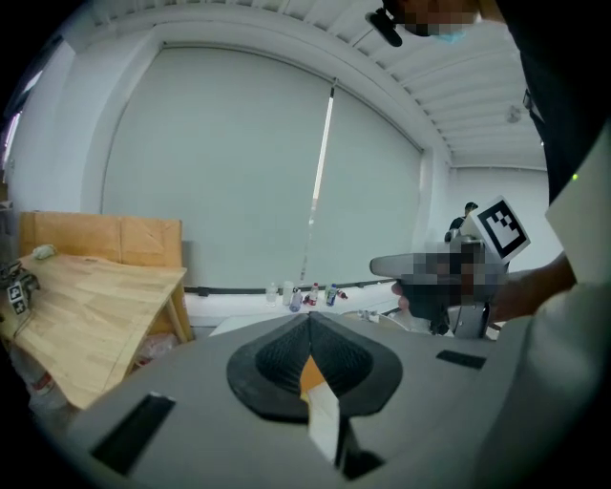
I want to know how far the spot at pixel (275, 270) is from the camera. (in cm) Reply in plain English. I'd estimate 112.5 centimetres.
Depth of the spot at pixel (415, 268) from the viewer? (in cm) Reply in plain English. Roughly 12.6 centimetres from the viewpoint.
What's the range from the camera to the spot at pixel (330, 232)? (in cm) Reply in plain English. About 126.8 centimetres from the camera.
Which is nearest the camera out of the spot at pixel (352, 218) and the spot at pixel (173, 213)? Reply in plain English. It's the spot at pixel (173, 213).
Depth of the spot at pixel (324, 119) from the viewer? (in cm) Reply in plain English. 102.4 centimetres.
the depth at the spot at pixel (333, 222)? (in cm) Reply in plain English. 126.0 centimetres from the camera.
Tell me how far it is between the spot at pixel (415, 268) and the spot at pixel (352, 218). (in cm) Reply in plain English. Straight line: 128.8 centimetres.
